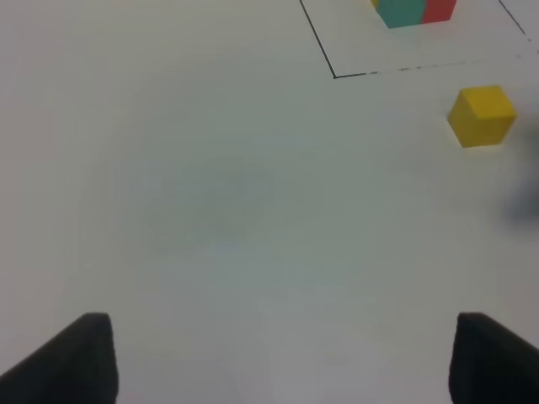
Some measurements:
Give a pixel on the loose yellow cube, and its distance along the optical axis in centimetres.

(480,114), 45.9 centimeters

